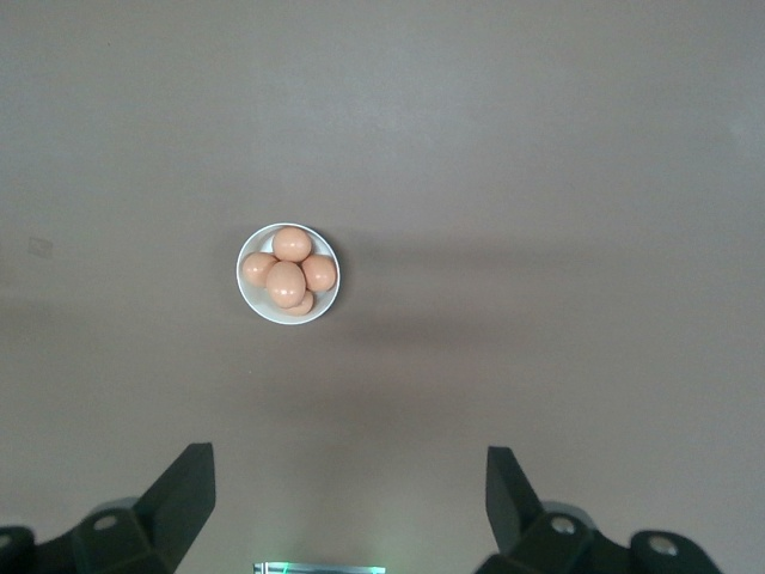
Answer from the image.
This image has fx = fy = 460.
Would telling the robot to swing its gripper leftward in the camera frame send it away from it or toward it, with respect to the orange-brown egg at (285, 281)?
toward it
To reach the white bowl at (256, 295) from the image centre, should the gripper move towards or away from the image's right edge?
away from
